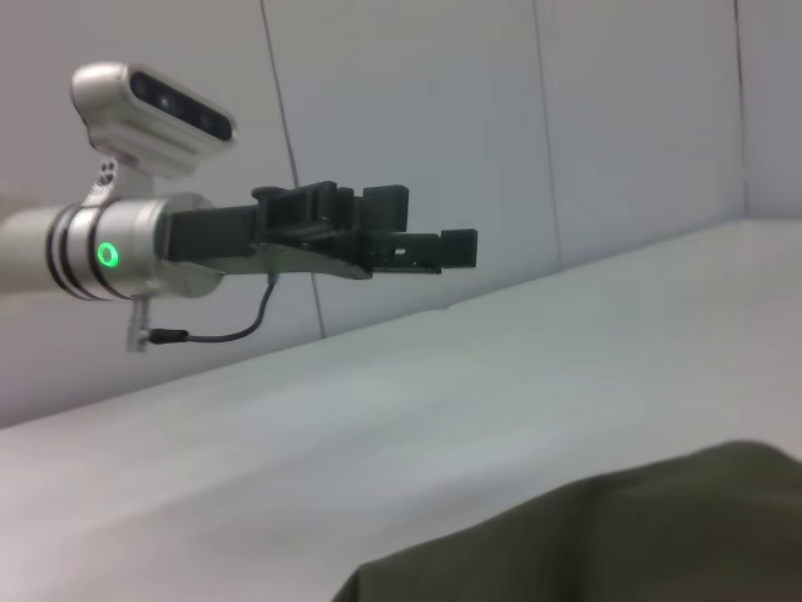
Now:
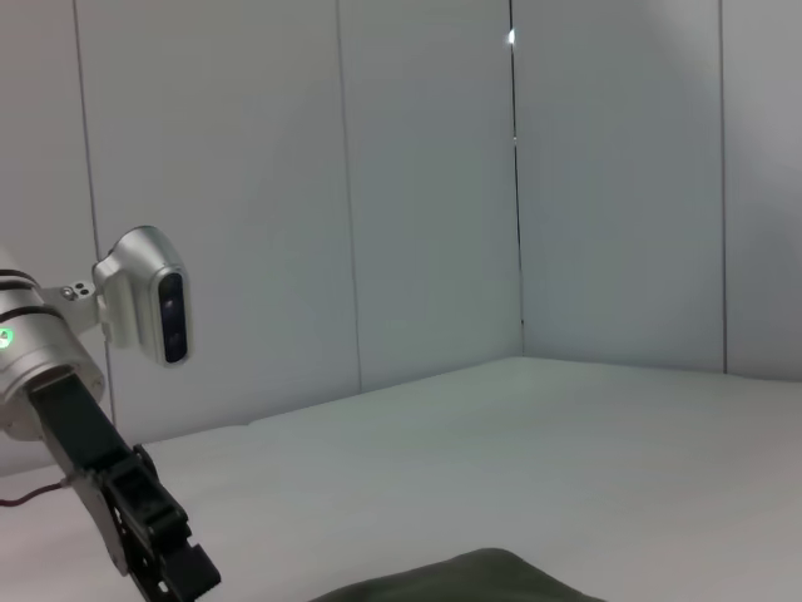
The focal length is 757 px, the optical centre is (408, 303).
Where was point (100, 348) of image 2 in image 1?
hidden
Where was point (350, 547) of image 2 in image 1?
[568, 433]
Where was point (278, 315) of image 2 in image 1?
[469, 194]
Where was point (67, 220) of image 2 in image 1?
[255, 113]
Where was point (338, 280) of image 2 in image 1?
[530, 151]
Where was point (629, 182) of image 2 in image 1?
out of view
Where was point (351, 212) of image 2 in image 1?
[540, 73]
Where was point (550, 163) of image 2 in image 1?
out of view
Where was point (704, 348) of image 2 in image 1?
out of view
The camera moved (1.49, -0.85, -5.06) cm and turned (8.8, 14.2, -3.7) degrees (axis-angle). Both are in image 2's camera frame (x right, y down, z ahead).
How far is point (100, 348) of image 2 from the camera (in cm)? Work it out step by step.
In image 1: hidden, so can't triangulate
Estimated depth ~ 91.5 cm
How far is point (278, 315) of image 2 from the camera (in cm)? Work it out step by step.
In image 1: (469, 194)
Lens distortion: small
Without the rotation = (469, 194) rotated by (-8.8, -14.2, 3.7) degrees = (283, 309)
Parallax in y = 309 - 315 = -6 px, too small to triangulate
Estimated depth ~ 108.1 cm
